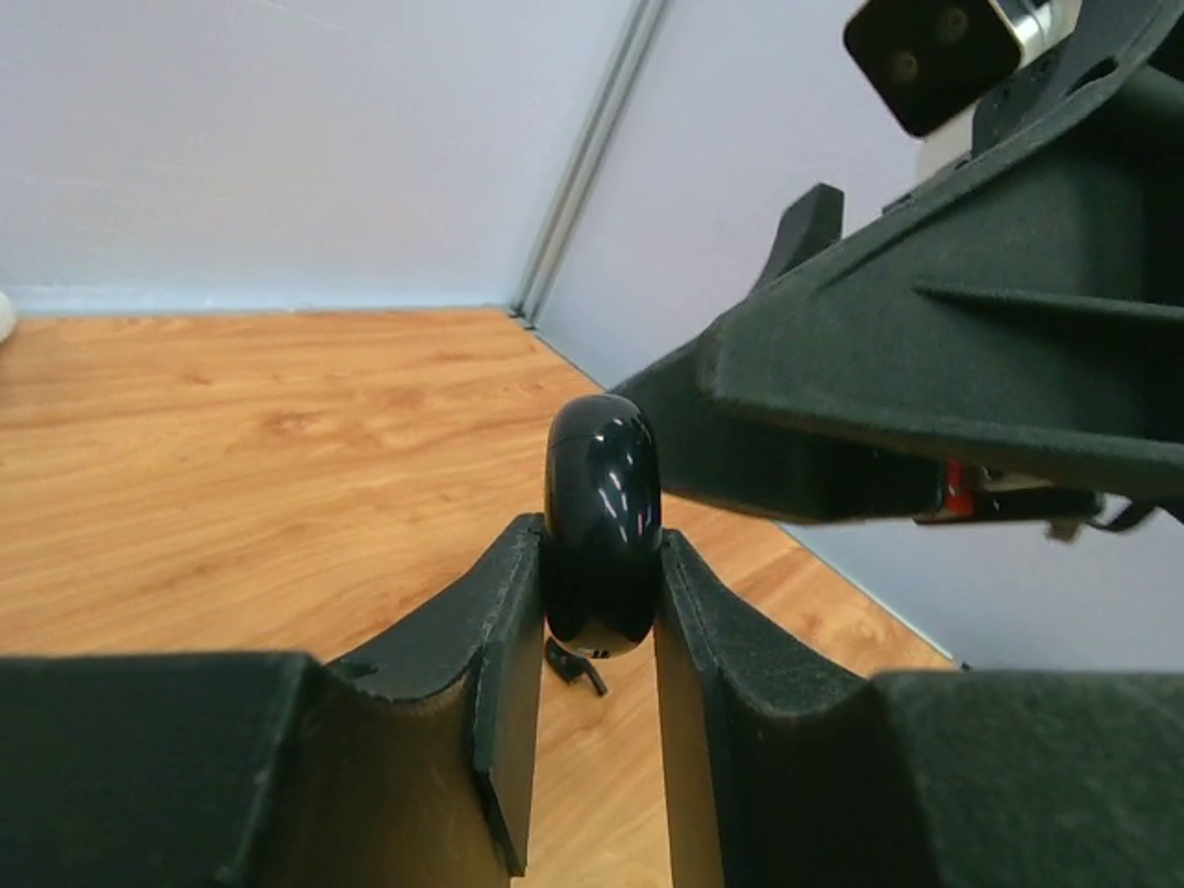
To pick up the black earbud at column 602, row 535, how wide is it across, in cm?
That'd be about 1.9cm.
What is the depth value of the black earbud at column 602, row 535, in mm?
113mm from the camera.
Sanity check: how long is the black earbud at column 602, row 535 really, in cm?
Roughly 4.6cm.
